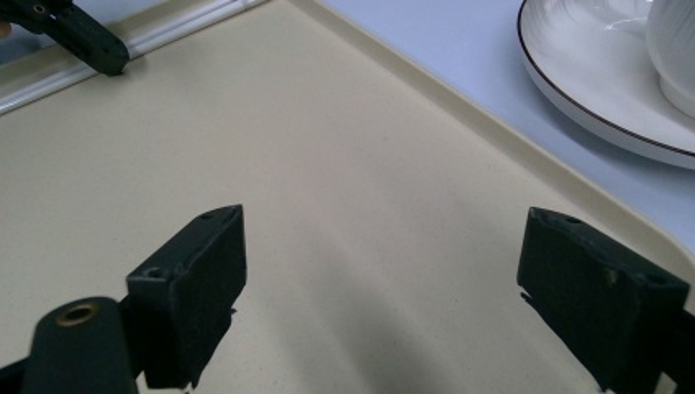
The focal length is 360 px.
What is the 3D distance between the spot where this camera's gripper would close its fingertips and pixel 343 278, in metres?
0.059

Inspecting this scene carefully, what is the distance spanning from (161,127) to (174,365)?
0.195 metres

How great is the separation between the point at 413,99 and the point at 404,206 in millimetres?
77

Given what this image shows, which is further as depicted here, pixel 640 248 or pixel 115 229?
pixel 115 229

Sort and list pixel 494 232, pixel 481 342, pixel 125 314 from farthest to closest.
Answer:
pixel 494 232, pixel 481 342, pixel 125 314

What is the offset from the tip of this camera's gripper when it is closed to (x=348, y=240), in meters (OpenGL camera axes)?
(-0.008, -0.012, -0.061)

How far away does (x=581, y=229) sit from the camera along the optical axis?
8.2 cm

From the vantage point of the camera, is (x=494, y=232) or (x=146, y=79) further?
(x=146, y=79)

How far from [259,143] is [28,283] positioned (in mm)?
133

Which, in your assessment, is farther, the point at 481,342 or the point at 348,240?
the point at 348,240

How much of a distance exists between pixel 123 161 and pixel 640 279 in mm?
239

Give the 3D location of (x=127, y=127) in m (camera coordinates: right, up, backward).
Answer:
(-0.140, 0.045, -0.226)

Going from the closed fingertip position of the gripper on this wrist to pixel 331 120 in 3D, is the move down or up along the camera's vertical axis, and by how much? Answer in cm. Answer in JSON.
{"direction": "up", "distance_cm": 5.5}

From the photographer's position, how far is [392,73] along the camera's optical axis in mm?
231

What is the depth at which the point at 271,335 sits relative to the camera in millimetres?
152

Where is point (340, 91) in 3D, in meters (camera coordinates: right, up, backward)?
(-0.004, 0.069, -0.228)

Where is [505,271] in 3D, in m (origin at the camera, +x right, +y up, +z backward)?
(0.072, -0.033, -0.159)

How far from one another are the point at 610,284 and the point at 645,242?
0.389 feet

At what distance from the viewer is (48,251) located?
182 millimetres

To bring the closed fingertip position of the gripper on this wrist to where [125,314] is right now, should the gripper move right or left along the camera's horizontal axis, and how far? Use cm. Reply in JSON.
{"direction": "left", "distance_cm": 4.9}

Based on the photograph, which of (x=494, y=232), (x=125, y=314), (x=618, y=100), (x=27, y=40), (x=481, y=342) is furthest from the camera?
(x=27, y=40)

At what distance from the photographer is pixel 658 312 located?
0.063 meters

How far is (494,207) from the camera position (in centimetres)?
17.6

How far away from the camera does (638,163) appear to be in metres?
0.188

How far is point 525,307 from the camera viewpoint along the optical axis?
0.150 meters

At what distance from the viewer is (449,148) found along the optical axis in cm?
19.7

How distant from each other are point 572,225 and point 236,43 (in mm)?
256
